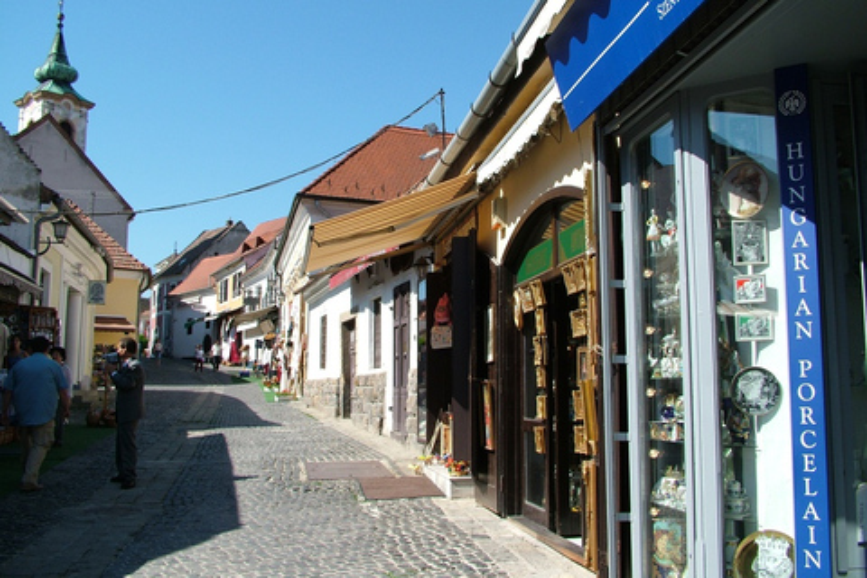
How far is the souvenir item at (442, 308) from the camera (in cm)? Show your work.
Endpoints: (445, 292), (445, 325)
Physical size ≈ 36.9 cm
Apparent size = 325 - 292 = 33 px
Focal length ≈ 800 px
Distance from the camera = focal length * physical size / apparent size = 800 * 36.9 / 33 = 894.5 cm
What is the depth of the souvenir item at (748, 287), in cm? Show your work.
Endpoints: (733, 289), (766, 289)
Physical size ≈ 14.7 cm
Apparent size = 766 - 733 = 33 px
Distance from the camera = focal length * physical size / apparent size = 800 * 14.7 / 33 = 356.4 cm
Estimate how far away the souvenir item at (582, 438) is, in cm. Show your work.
Endpoints: (580, 424), (582, 454)
Physical size ≈ 20.0 cm
Apparent size = sqrt((582 - 580)^2 + (454 - 424)^2) = 30 px
Distance from the camera = focal length * physical size / apparent size = 800 * 20.0 / 30 = 533.3 cm
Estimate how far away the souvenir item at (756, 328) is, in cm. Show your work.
Endpoints: (734, 326), (773, 326)
Physical size ≈ 17.7 cm
Apparent size = 773 - 734 = 39 px
Distance from the camera = focal length * physical size / apparent size = 800 * 17.7 / 39 = 363.1 cm
